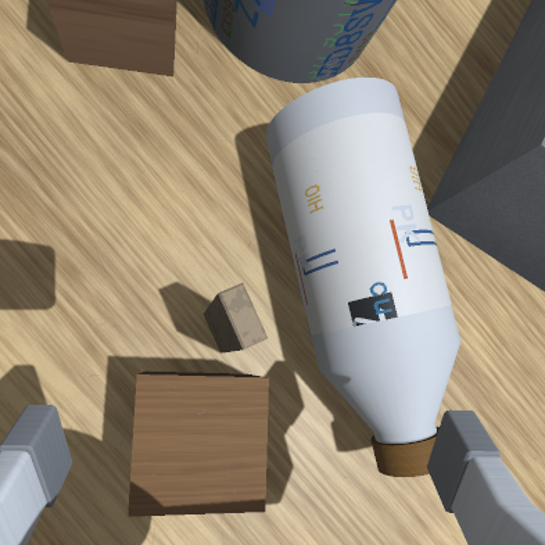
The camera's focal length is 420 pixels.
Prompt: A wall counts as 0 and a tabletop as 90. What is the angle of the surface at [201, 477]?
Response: 90°

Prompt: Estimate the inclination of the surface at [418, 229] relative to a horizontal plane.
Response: 22°

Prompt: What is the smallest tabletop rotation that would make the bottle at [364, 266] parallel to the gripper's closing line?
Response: 77°

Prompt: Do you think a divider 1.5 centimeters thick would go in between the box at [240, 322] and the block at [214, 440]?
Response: no

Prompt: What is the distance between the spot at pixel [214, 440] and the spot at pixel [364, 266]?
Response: 8.5 centimeters

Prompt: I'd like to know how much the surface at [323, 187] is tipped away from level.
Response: 44°

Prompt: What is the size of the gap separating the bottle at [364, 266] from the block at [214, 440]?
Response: 2.8 centimeters

